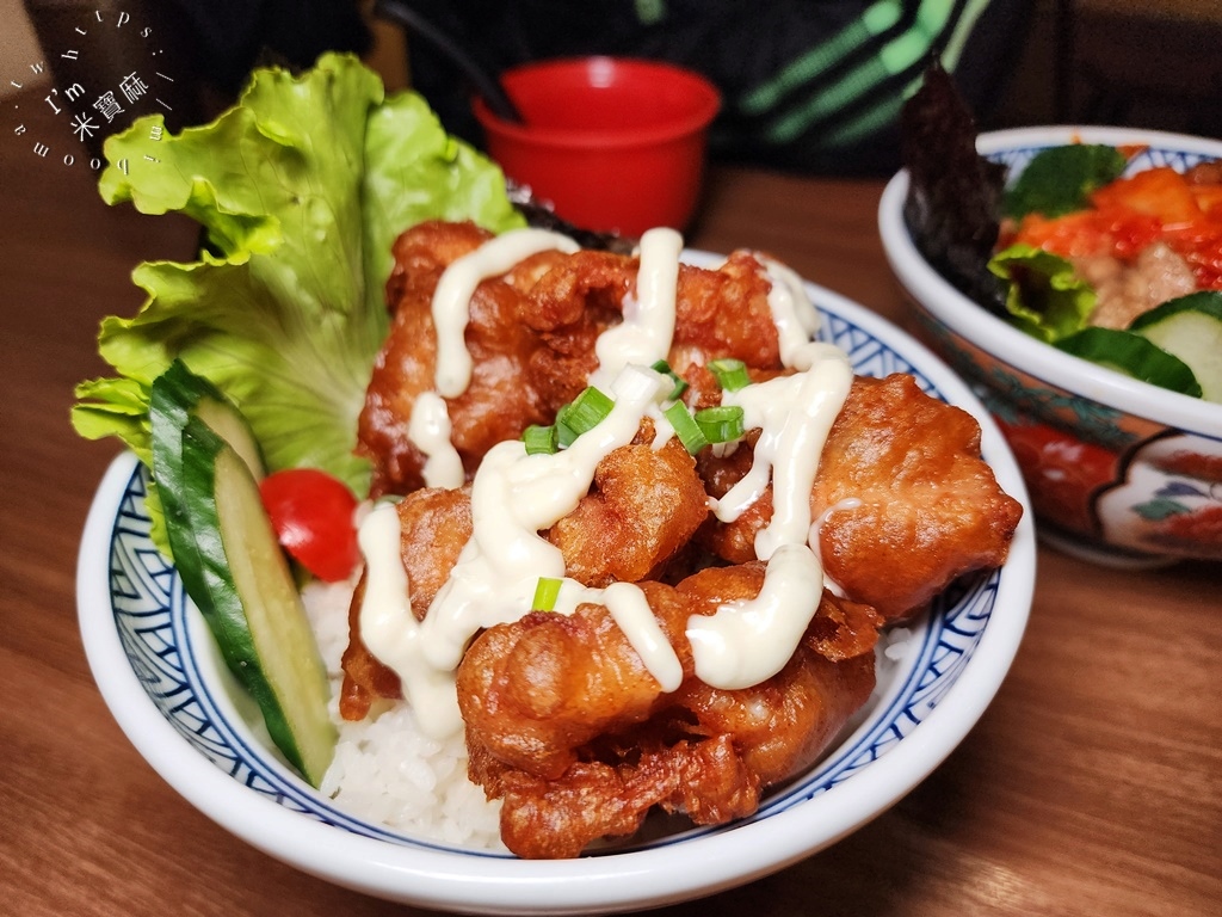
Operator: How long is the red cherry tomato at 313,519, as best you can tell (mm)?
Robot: approximately 26 millimeters
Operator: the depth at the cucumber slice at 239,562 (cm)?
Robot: approximately 24.8 centimeters
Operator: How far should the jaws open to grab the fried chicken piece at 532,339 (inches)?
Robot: approximately 1.8 inches
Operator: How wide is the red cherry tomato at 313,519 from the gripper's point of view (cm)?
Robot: approximately 1.8 centimeters
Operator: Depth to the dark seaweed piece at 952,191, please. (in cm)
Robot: approximately 33.1 centimeters
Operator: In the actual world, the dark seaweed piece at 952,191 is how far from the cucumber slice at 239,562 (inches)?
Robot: approximately 7.7 inches
